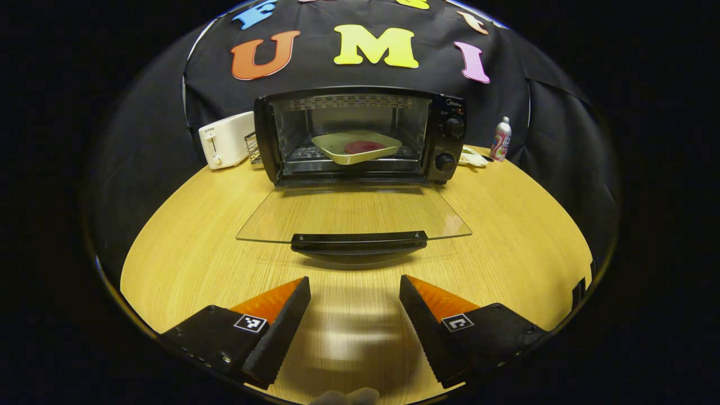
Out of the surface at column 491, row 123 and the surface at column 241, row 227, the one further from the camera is the surface at column 491, row 123.
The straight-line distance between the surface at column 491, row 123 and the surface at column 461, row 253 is 78.2 cm.
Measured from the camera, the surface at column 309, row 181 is 27.4 cm away.
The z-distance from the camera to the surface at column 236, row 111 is 46.7 cm.
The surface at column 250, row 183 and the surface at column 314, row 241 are 25.1 cm apart.
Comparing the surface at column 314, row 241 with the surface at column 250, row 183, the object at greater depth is the surface at column 250, row 183.
